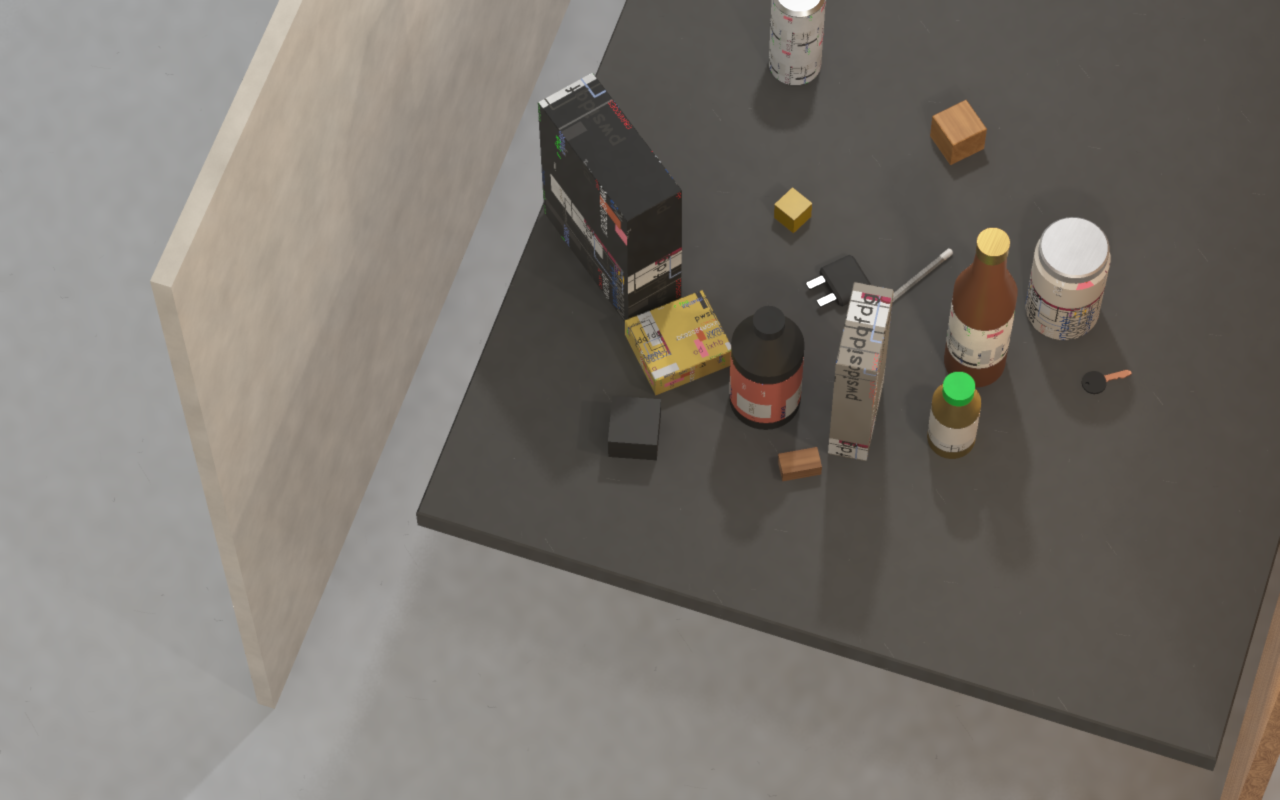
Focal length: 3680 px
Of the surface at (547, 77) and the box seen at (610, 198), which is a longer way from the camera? The surface at (547, 77)
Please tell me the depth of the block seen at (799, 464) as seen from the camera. 3.5 meters
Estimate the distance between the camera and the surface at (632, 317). 3.6 meters
